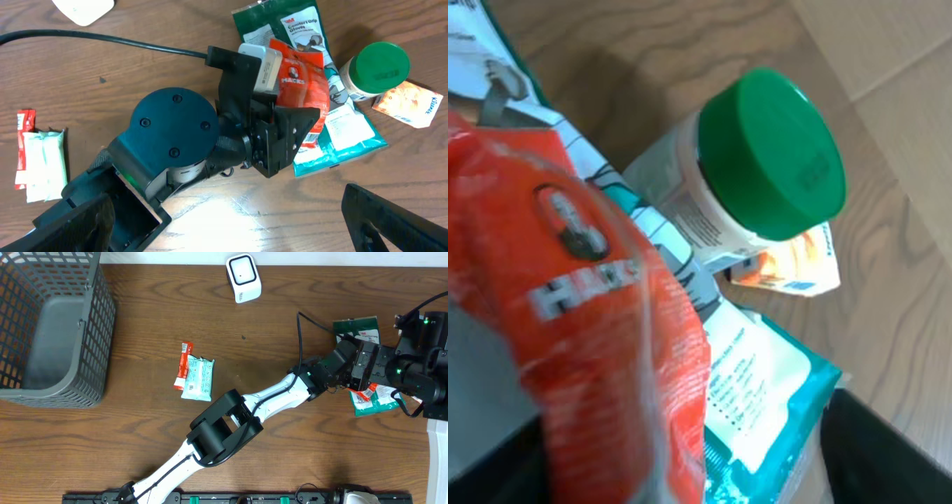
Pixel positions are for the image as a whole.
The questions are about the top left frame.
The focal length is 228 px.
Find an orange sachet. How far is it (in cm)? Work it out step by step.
Pixel: (407, 104)
Edge pixels: (399, 121), (415, 85)
Size in pixels = sqrt((415 - 399)^2 + (121 - 85)^2) = 39 px
Actual size: about 5.6 cm
Depth = focal length * actual size / size in pixels = 228 * 5.6 / 39 = 32.7 cm
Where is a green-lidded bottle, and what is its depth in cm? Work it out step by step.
Pixel: (375, 70)
Edge pixels: (364, 47), (386, 90)
Size in pixels = sqrt((386 - 364)^2 + (90 - 47)^2) = 48 px
Actual size: about 6.3 cm
Depth = focal length * actual size / size in pixels = 228 * 6.3 / 48 = 29.9 cm
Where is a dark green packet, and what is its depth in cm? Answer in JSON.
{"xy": [280, 28], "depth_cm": 37.8}
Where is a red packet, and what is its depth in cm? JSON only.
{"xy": [301, 78], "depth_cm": 30.3}
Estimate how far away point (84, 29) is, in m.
0.46
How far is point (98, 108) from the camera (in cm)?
44.0
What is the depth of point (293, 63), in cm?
30.7
